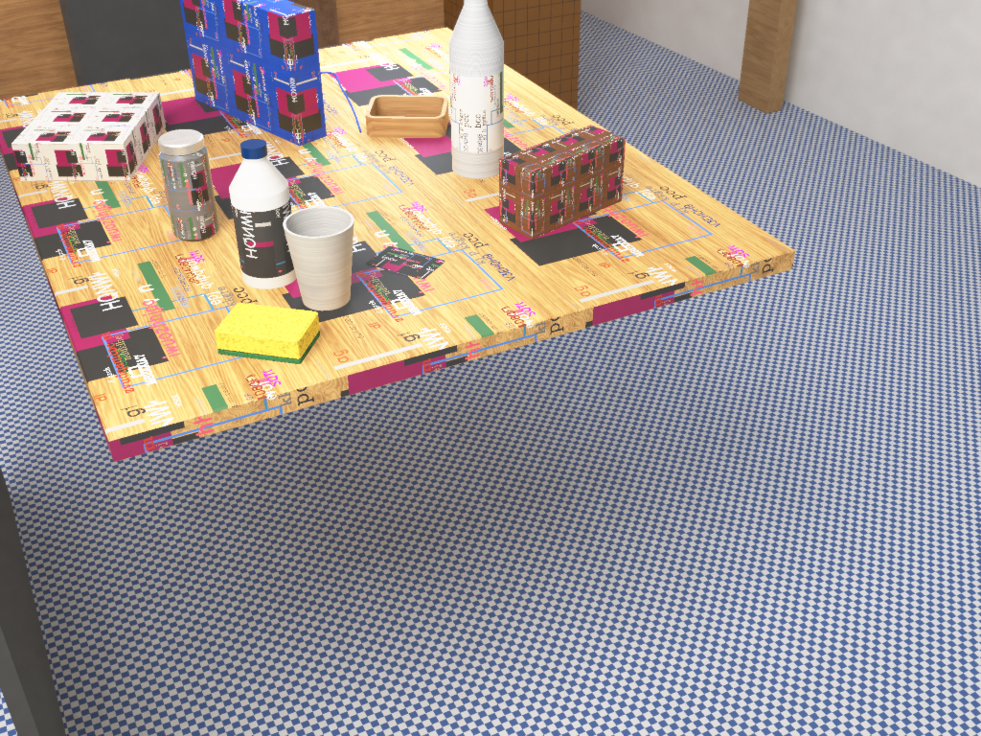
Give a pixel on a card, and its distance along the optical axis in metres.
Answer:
(405, 262), 1.419 metres

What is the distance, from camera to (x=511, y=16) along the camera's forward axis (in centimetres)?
351.1

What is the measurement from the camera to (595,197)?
1520mm

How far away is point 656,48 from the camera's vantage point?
15.123 ft

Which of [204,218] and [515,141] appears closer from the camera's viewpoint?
[204,218]

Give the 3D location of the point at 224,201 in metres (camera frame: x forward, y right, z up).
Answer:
(1.570, -0.370, 0.231)

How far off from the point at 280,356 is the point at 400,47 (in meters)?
1.066

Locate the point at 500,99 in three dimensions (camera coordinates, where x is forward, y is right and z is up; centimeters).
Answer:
(158.0, 1.4, 37.6)

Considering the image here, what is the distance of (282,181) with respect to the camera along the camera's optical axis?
1.320 metres

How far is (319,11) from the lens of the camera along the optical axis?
14.660ft

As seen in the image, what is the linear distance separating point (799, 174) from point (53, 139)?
2.551m

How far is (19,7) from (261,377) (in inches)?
131.07

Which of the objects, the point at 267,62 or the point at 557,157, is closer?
the point at 557,157

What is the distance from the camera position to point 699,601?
6.711ft

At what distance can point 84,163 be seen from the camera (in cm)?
161.5

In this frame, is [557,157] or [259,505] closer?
[557,157]

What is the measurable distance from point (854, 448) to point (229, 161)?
1.457 metres

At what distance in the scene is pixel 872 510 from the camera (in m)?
2.247

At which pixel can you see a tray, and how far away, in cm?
[407,116], 182.1 cm
